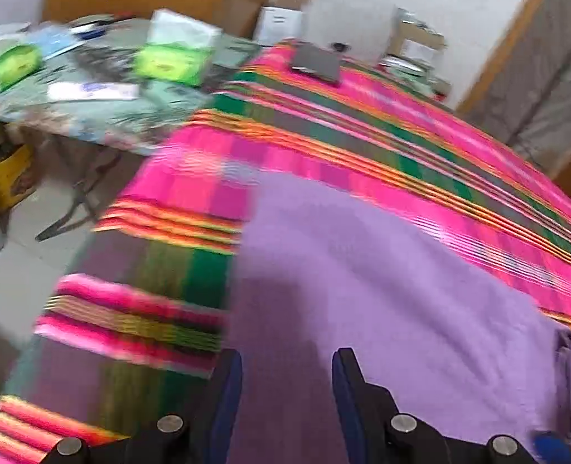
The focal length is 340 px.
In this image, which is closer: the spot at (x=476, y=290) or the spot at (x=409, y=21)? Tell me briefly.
the spot at (x=476, y=290)

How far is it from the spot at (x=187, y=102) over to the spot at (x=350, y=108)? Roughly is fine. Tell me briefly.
roughly 11 inches

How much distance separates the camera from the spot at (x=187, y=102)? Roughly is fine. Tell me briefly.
I'd say 21 inches.

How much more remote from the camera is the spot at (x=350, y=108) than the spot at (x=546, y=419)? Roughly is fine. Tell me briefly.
The spot at (x=350, y=108) is farther by 9 inches.

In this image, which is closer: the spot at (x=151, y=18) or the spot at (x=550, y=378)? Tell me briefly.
It's the spot at (x=550, y=378).

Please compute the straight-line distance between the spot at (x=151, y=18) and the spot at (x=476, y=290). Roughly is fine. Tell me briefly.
Estimated: 46 inches.

